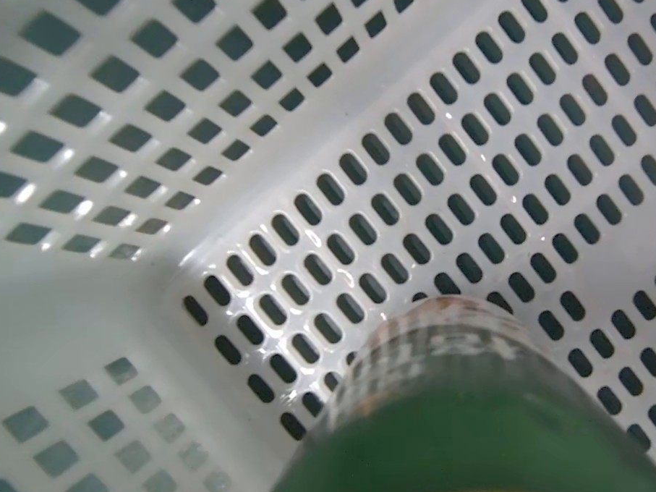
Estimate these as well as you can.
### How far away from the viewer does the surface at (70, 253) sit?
Roughly 142 mm

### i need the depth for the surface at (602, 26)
Roughly 146 mm

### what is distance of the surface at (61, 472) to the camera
Roughly 122 mm

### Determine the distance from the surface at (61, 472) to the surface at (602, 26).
Roughly 187 mm

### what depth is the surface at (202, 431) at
Roughly 151 mm

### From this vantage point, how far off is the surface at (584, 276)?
Roughly 150 mm

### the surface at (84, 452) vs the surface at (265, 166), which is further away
The surface at (265, 166)

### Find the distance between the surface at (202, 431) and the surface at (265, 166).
Roughly 75 mm

